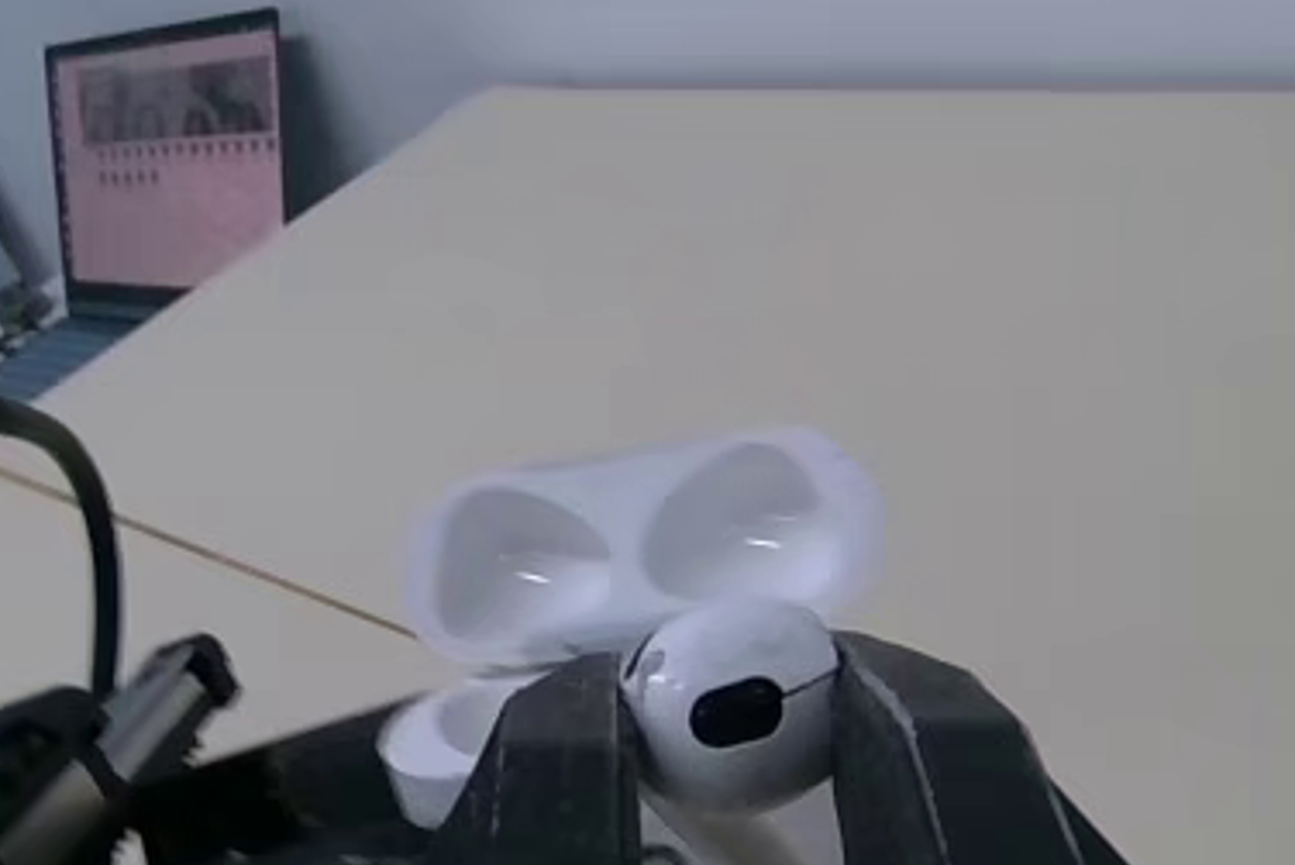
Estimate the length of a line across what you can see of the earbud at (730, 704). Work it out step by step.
Real span ~ 1.6 cm
Edges: (730, 601), (730, 811)
Span in the image = 811 - 601 = 210 px
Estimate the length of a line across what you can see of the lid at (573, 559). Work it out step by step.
Real span ~ 4.6 cm
Edges: (408, 586), (877, 511)
Span in the image = sqrt((877 - 408)**2 + (586 - 511)**2) = 475 px
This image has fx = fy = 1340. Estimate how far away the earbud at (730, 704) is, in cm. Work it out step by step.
Depth = focal length * real span / span in the image = 1340 * 1.6 / 210 = 10.2 cm
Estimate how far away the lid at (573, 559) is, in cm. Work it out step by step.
Depth = focal length * real span / span in the image = 1340 * 4.6 / 475 = 13.0 cm
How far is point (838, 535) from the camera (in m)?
0.118
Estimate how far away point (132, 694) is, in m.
0.185
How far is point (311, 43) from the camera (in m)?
0.944
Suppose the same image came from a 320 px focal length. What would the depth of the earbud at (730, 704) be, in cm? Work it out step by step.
Depth = focal length * real span / span in the image = 320 * 1.6 / 210 = 2.4 cm
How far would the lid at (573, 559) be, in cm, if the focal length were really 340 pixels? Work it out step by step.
Depth = focal length * real span / span in the image = 340 * 4.6 / 475 = 3.3 cm
